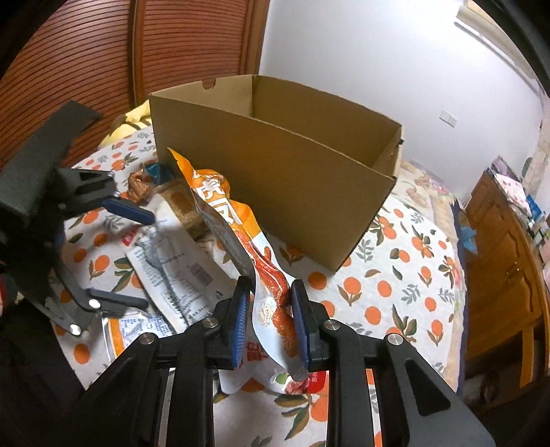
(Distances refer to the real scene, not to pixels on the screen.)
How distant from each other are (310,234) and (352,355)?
0.148 m

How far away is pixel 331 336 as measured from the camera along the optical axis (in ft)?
0.223

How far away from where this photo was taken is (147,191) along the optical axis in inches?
9.22

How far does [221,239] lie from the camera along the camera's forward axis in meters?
0.126

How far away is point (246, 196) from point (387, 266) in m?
0.188

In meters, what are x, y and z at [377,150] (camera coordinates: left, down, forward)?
(-0.185, -0.133, 0.310)

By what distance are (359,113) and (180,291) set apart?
356 millimetres

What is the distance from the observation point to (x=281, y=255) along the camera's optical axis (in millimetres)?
221

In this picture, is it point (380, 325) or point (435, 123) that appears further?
point (435, 123)

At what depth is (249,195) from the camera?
21.5 centimetres

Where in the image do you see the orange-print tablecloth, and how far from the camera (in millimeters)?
(406, 275), 221 millimeters

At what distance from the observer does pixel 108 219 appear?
21.6cm

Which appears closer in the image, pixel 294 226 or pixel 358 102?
pixel 294 226

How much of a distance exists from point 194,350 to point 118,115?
38.76 inches

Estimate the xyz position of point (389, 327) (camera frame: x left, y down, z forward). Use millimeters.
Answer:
(-123, 102, 175)

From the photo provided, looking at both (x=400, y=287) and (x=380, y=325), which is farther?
(x=400, y=287)

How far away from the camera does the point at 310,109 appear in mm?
336

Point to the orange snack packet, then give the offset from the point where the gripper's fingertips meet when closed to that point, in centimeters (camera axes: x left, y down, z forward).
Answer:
(237, 227), offset (1.9, -3.7, -1.6)

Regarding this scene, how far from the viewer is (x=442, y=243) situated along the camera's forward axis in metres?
0.271
